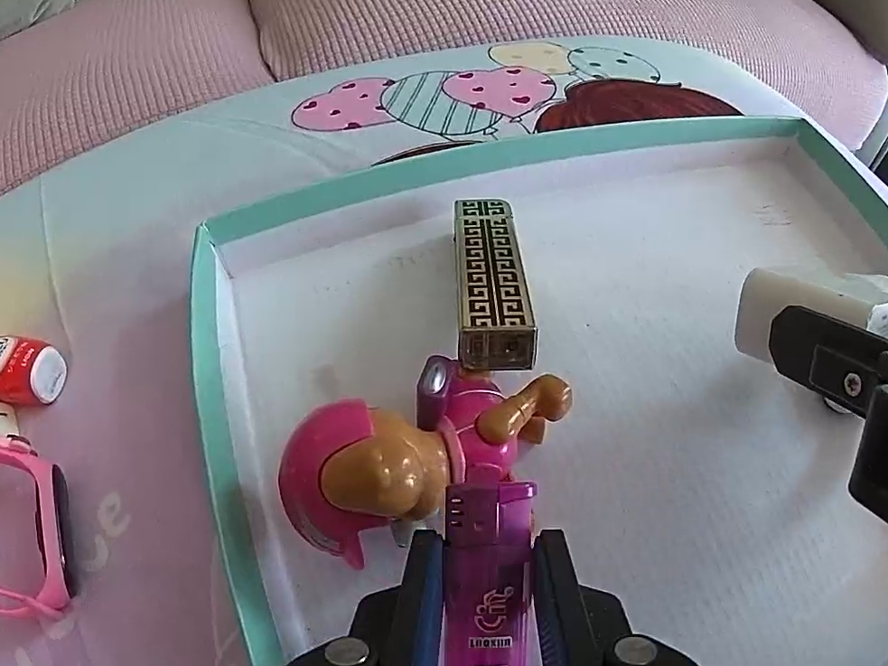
Query: If the aim is to nudge the pink watch so it ends up further from the purple lighter, should the gripper contact the pink watch on its right or left side from the camera's perspective?
Result: right
Query: Left or right: which direction should I push the pink watch to close its gap with the photo's centre line?
Result: right
Query: To give the purple lighter more sideways clearance from the small red bottle at x=15, y=367, which way should the purple lighter be slid in the image, right or left?
Result: right
